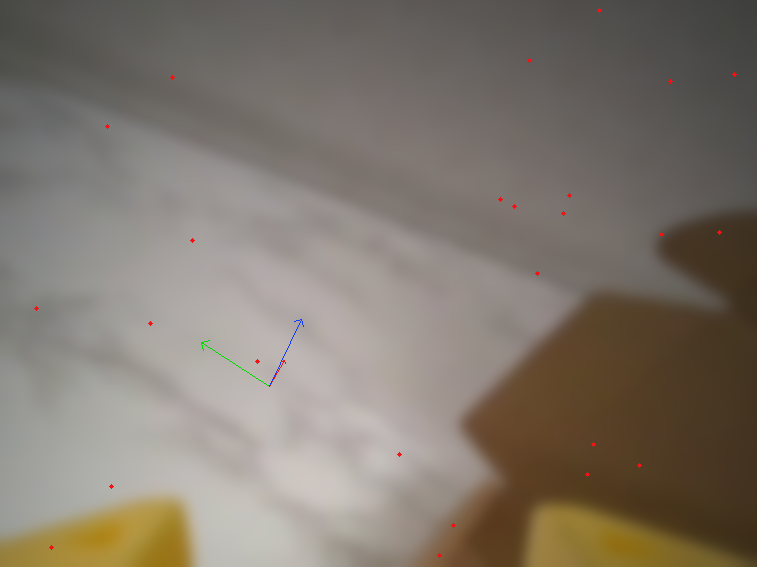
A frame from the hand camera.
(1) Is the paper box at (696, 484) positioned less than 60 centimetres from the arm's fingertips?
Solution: yes
